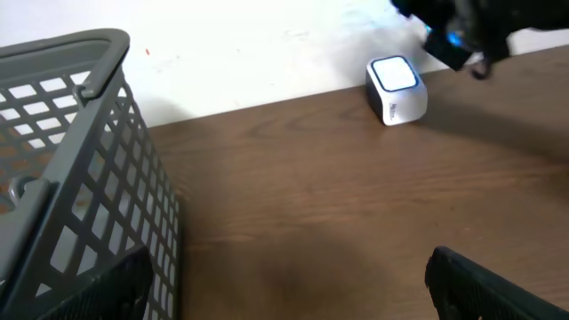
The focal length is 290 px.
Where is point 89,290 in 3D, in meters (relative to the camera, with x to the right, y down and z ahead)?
(-0.050, 0.033, 0.072)

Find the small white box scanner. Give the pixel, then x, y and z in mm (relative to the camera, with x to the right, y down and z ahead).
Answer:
(396, 87), at (203, -135, 535)

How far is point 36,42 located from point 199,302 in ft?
1.175

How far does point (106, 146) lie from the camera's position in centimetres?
25.3

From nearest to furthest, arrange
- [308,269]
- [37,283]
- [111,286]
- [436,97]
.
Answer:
[111,286] < [37,283] < [308,269] < [436,97]

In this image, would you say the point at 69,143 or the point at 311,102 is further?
the point at 311,102

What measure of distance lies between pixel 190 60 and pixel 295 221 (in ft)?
1.305

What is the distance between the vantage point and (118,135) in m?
0.268

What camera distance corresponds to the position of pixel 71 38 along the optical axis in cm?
31.3

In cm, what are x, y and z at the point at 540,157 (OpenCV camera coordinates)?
(40.5, -0.4, 45.5)

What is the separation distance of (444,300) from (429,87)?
64.4 centimetres

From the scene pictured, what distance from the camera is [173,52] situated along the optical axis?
1.893ft

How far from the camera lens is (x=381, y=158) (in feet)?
1.646

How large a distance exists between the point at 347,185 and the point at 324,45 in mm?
314

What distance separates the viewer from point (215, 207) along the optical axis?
1.564 feet

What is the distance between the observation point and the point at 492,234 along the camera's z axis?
14.88 inches

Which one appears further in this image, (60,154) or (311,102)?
(311,102)

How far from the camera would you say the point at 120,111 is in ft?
0.939
